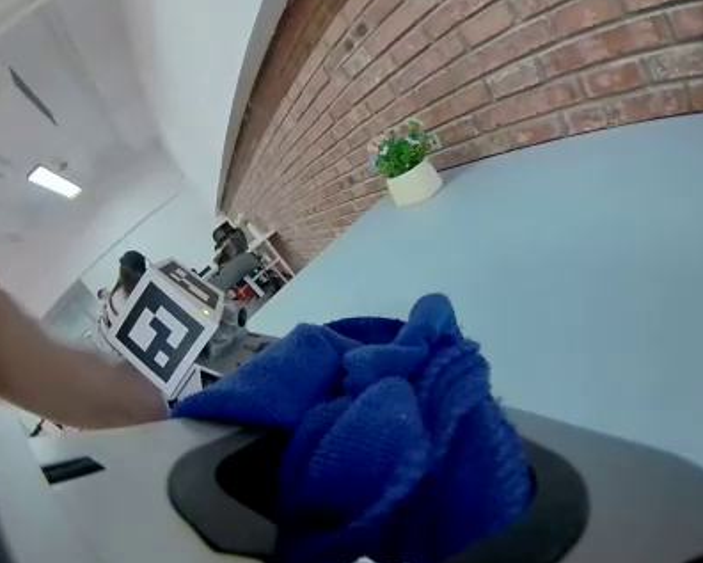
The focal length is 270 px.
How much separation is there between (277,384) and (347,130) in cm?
94.8

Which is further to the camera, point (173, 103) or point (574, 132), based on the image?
point (173, 103)

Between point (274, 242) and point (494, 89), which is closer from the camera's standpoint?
point (494, 89)

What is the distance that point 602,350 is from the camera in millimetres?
139

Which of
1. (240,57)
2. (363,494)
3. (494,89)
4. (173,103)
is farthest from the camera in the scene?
(173,103)

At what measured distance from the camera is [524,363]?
0.18 m

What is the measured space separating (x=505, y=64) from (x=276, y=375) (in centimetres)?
62.2

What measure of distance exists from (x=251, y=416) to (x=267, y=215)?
2.51 meters

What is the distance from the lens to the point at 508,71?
0.38 m

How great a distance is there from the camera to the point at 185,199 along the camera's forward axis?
4109 mm

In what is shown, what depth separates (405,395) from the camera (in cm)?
7.8

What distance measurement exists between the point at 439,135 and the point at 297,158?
2.753ft

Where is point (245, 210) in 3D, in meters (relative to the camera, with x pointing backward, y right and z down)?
(-2.893, -1.203, -0.788)

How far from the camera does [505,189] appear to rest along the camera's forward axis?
0.40m

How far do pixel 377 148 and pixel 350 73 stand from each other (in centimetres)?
30.3

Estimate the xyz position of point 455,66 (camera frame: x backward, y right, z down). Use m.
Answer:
(-0.449, 0.216, -0.464)

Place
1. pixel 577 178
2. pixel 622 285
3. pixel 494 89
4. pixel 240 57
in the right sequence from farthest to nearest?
pixel 240 57, pixel 494 89, pixel 577 178, pixel 622 285

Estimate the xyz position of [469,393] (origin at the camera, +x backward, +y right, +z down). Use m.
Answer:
(-0.079, 0.038, 0.037)

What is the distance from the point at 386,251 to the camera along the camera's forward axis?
1.622 ft

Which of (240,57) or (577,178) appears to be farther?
(240,57)

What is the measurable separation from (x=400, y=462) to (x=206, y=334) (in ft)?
0.47

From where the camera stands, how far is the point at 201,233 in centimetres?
428.7

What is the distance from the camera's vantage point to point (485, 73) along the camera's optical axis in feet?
1.36
